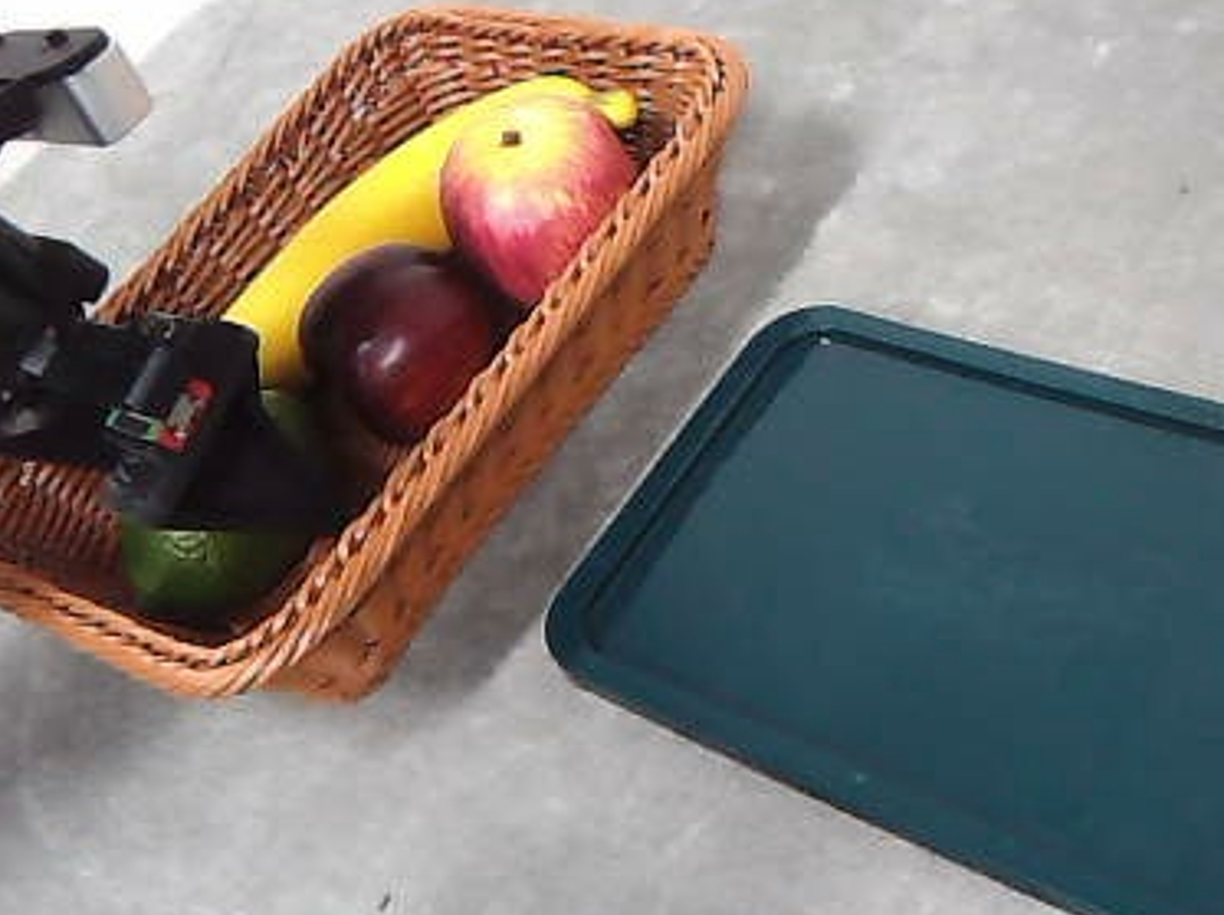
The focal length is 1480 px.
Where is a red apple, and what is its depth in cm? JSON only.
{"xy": [533, 178], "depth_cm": 49.8}
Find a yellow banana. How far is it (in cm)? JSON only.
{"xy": [388, 204], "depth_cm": 55.6}
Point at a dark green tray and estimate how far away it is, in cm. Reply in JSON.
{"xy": [1166, 657], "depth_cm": 40.6}
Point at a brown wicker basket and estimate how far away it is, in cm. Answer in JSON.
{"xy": [24, 532], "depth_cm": 53.2}
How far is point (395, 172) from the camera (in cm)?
56.5
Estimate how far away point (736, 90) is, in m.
0.509
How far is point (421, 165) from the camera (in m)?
0.562
